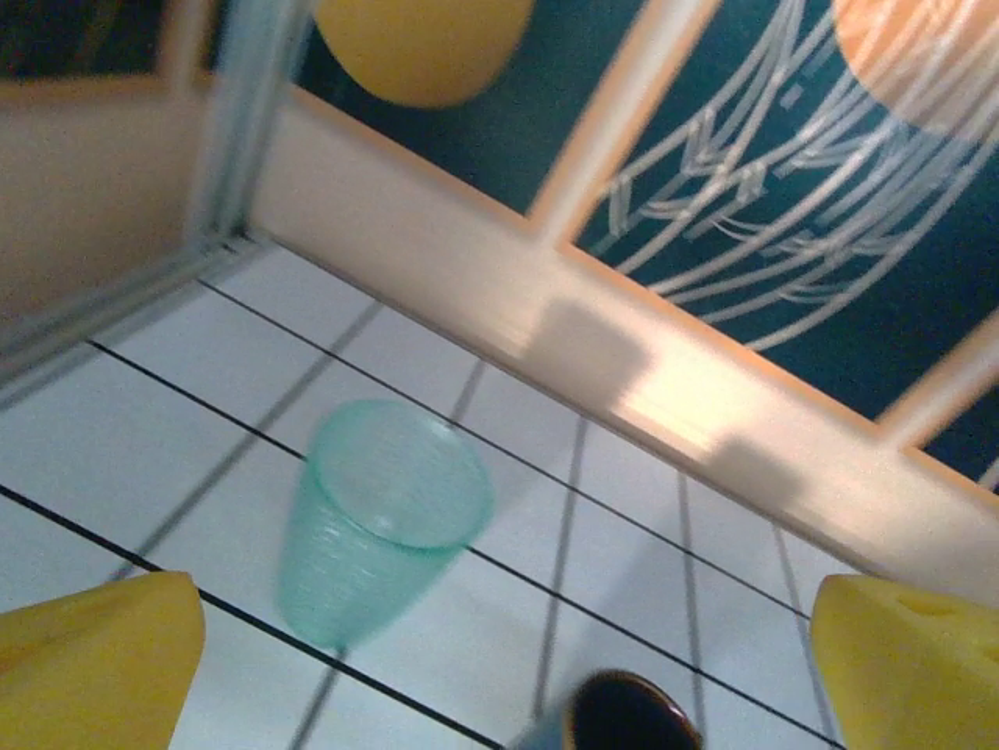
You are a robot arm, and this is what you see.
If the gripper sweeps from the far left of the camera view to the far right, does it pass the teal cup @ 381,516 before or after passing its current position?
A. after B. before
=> B. before
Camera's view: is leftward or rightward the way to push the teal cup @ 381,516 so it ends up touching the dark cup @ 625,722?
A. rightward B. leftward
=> A. rightward
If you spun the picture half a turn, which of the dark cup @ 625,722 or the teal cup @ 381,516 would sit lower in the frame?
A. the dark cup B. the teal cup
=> B. the teal cup
